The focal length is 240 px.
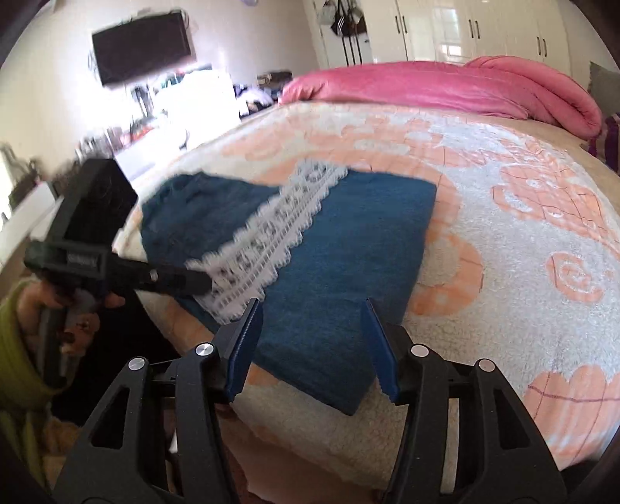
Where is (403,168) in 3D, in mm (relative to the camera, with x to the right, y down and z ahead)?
(133, -113, 310)

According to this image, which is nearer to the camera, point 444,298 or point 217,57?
point 444,298

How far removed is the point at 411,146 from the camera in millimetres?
367

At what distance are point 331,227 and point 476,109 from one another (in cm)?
84.4

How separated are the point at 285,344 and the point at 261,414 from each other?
6.2 centimetres

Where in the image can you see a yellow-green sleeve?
(16, 349)

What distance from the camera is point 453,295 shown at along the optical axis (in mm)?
146

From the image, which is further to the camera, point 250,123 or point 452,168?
point 250,123

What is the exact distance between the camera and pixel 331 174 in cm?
25.0

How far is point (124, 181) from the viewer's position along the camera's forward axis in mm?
174

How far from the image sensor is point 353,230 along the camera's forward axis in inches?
7.13

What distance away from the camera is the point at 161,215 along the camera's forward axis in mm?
261

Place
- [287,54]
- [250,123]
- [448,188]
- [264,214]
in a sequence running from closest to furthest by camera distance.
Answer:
[264,214] < [448,188] < [250,123] < [287,54]

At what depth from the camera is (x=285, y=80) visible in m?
2.028

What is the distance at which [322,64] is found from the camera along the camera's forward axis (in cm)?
281.5

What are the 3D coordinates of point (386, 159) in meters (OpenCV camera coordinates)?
(0.119, -0.137, 0.341)

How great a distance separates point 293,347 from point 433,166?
1.028 ft

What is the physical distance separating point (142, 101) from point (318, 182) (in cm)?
178.8
